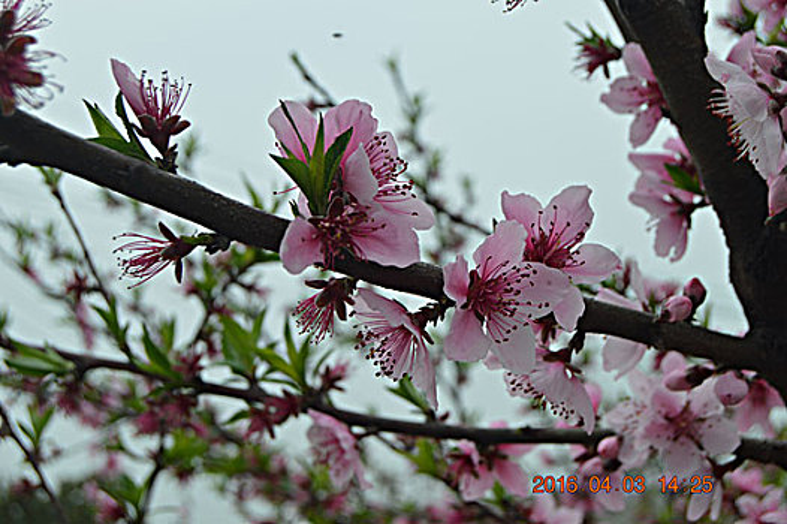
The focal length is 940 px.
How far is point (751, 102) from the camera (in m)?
0.281
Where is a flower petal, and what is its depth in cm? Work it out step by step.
Pixel: (466, 337)
Edges: (460, 307), (469, 361)
Span in the image = √((469 − 460)² + (361 − 307)²) = 55 px
Actual span ≈ 1.6 cm
Depth = focal length × actual span ÷ span in the image = 940 × 1.6 ÷ 55 = 27.3 cm
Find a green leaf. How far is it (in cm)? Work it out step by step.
Pixel: (129, 126)
Edges: (115, 96), (148, 160)
Span in the image = √((148 − 115)² + (160 − 96)²) = 72 px
Actual span ≈ 2.0 cm
Depth = focal length × actual span ÷ span in the image = 940 × 2.0 ÷ 72 = 26.1 cm
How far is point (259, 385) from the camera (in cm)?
40.4
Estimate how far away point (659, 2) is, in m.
0.307
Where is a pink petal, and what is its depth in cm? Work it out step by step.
Pixel: (425, 375)
Edges: (418, 340), (434, 409)
Span in the image = √((434 − 418)² + (409 − 340)²) = 71 px
Actual span ≈ 2.2 cm
Depth = focal length × actual span ÷ span in the image = 940 × 2.2 ÷ 71 = 29.1 cm
